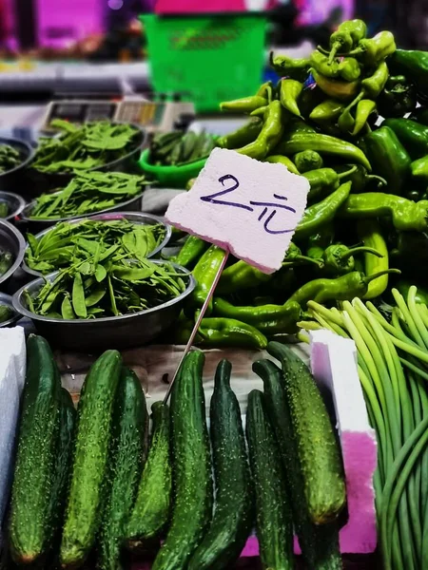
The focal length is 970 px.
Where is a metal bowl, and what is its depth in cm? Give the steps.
Location: (104, 325)
Edges: (20, 313), (176, 317)
Size in the image = sqrt((176 - 20)^2 + (317 - 313)^2) = 156 px
Actual size: about 20.9 cm
Distance from the camera = focal length * actual size / size in the image = 970 * 20.9 / 156 = 130.0 cm
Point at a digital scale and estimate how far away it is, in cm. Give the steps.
Location: (122, 113)
Edges: (48, 111), (194, 113)
Size in the image = sqrt((194 - 48)^2 + (113 - 111)^2) = 146 px
Actual size: about 35.7 cm
Distance from the camera = focal length * actual size / size in the image = 970 * 35.7 / 146 = 237.2 cm
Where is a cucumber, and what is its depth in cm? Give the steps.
Location: (35, 456)
Edges: (28, 562), (43, 338)
Size in the image = sqrt((43 - 28)^2 + (562 - 338)^2) = 225 px
Actual size: about 24.9 cm
Distance from the camera = focal length * actual size / size in the image = 970 * 24.9 / 225 = 107.3 cm
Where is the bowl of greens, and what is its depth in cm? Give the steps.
Location: (106, 303)
Edges: (20, 313), (193, 288)
Size in the image = sqrt((193 - 20)^2 + (313 - 288)^2) = 175 px
Actual size: about 23.7 cm
Distance from the camera = focal length * actual size / size in the image = 970 * 23.7 / 175 = 131.4 cm
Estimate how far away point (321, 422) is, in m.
1.07
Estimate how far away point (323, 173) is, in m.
1.45
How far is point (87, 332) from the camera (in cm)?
128.5
